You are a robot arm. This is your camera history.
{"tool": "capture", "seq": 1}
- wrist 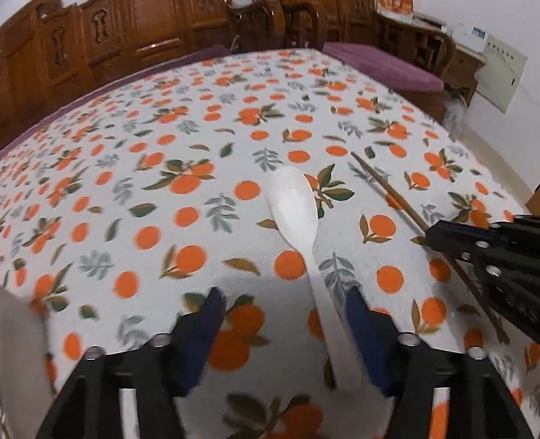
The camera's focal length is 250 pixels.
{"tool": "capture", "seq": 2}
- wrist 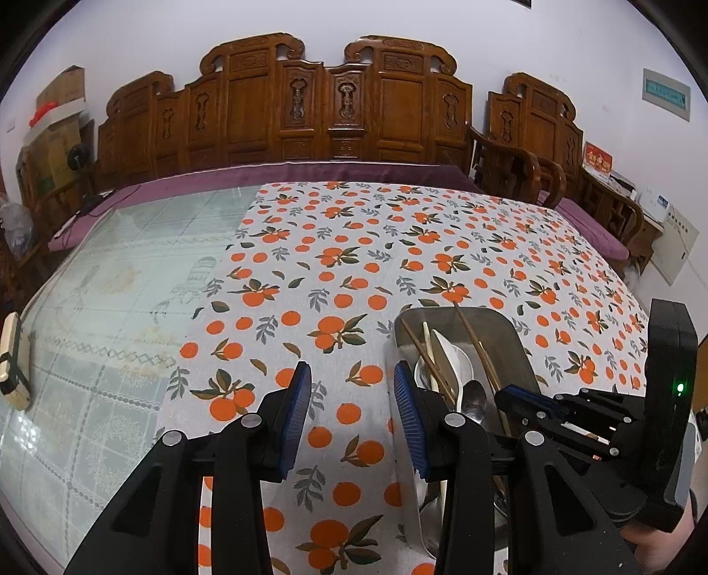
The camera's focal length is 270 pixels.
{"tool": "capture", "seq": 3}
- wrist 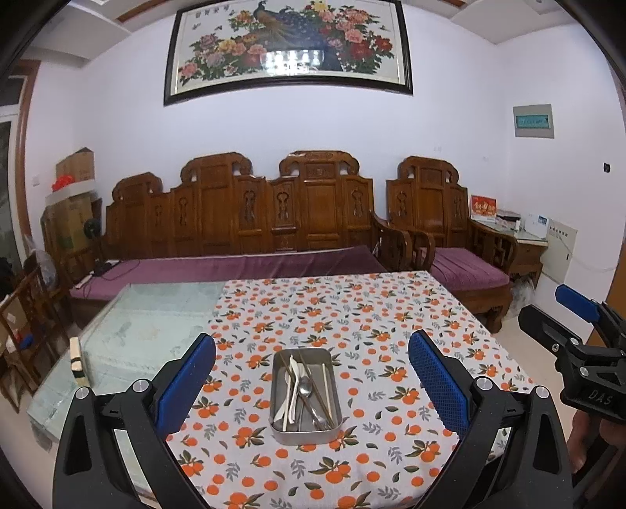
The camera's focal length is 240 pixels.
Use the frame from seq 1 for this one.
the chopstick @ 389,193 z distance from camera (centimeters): 19.5
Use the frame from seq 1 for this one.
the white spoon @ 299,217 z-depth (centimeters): 16.9
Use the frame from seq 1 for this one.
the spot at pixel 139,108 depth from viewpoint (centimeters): 31.6
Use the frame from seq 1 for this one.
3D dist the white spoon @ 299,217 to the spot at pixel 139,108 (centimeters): 31.7
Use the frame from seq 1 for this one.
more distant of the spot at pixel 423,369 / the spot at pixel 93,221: spot at pixel 93,221
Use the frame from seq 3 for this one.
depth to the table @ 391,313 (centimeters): 70.5
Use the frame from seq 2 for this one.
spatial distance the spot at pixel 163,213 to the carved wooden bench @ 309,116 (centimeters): 83.8
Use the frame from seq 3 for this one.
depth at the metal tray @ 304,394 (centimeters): 42.2
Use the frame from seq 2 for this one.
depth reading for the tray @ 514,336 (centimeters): 22.4
